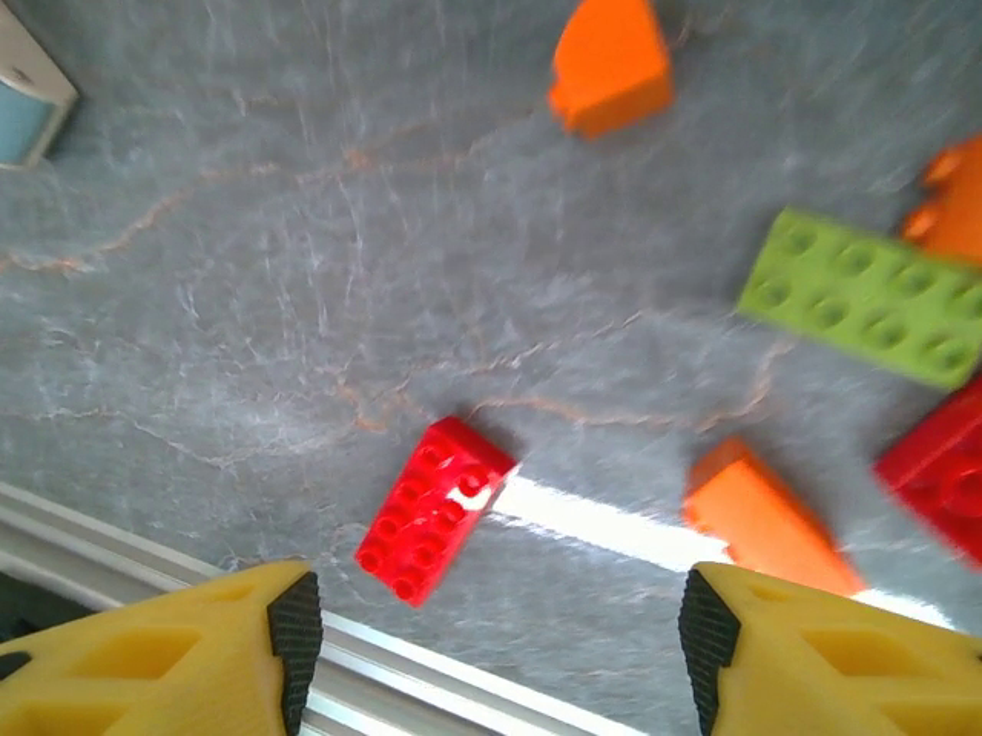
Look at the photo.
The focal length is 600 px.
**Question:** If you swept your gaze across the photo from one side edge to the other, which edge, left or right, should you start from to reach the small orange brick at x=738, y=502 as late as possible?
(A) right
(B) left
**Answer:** B

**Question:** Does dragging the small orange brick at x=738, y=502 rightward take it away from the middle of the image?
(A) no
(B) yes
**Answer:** B

